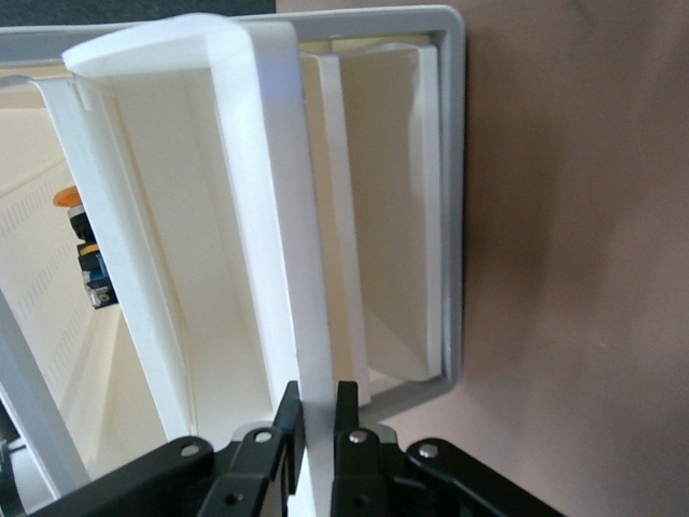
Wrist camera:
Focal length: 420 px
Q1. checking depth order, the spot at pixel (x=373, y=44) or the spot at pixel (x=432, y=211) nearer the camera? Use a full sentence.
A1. Comparing the spot at pixel (x=373, y=44) with the spot at pixel (x=432, y=211), the nearer to the camera is the spot at pixel (x=373, y=44).

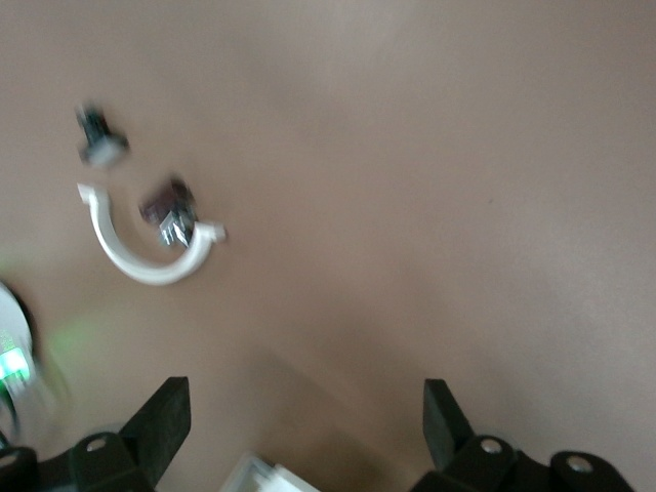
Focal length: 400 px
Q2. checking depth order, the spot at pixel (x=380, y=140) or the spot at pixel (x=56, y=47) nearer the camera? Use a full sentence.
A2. Comparing the spot at pixel (x=380, y=140) with the spot at pixel (x=56, y=47), the nearer to the camera is the spot at pixel (x=380, y=140).

